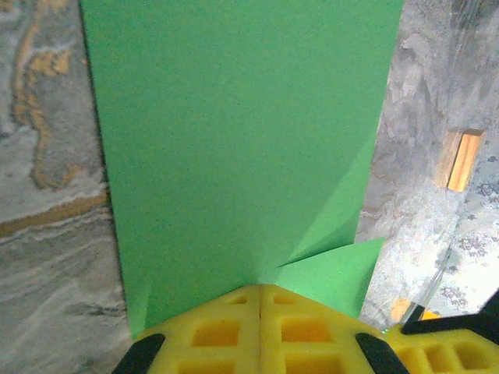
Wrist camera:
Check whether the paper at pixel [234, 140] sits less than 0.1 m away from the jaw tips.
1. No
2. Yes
2
